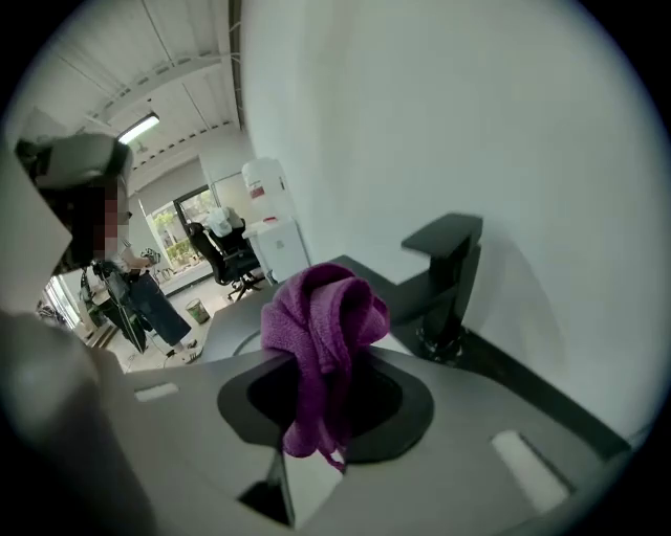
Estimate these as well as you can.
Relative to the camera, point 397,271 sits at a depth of 35.4 centimeters.
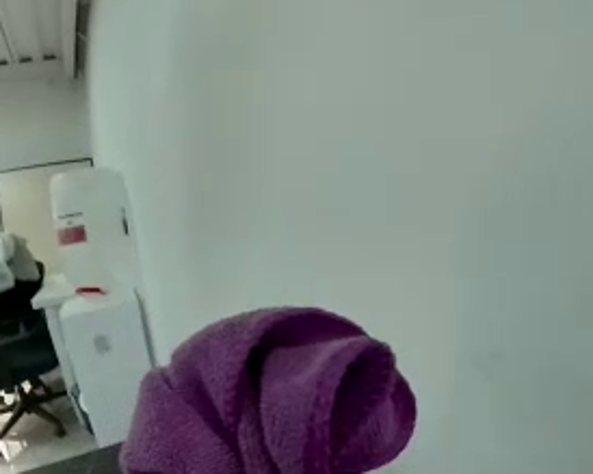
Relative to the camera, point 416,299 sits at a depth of 17.5 centimeters.
